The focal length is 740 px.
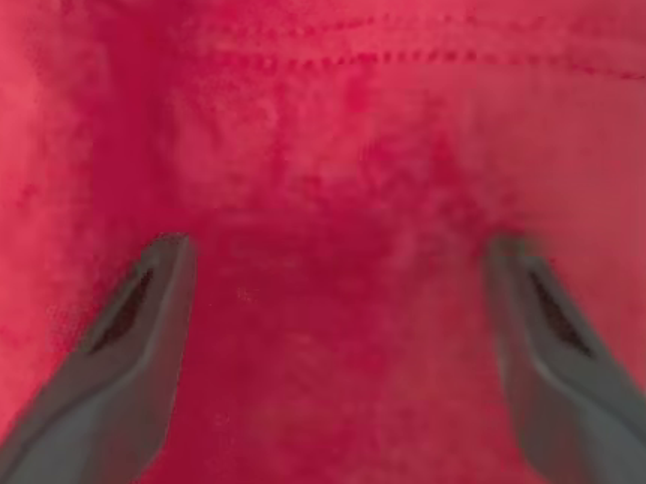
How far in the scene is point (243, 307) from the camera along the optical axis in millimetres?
120

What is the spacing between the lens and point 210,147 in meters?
0.121

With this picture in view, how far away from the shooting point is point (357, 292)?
0.119 meters

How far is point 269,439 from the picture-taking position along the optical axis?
0.393 ft

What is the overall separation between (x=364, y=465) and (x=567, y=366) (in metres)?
0.046

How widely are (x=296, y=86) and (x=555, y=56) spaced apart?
0.136 feet

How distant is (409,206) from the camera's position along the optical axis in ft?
0.382

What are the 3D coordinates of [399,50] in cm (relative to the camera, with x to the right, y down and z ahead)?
(1.2, -3.1, 11.5)

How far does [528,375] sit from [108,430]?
48 millimetres

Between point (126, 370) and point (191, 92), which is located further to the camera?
point (191, 92)

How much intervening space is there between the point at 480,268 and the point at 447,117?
25mm

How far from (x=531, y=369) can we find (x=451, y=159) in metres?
0.039

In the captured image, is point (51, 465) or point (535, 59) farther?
point (535, 59)

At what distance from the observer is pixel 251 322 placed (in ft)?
0.394

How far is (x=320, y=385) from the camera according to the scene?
12.0 centimetres

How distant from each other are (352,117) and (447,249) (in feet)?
0.085

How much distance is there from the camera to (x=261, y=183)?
0.119 metres

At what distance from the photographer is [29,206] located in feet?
0.356

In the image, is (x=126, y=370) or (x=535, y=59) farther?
(x=535, y=59)

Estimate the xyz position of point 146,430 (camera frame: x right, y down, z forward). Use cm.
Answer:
(-2.1, 2.2, 8.6)

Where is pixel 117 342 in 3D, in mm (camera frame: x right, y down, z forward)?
(-24, 12, 88)
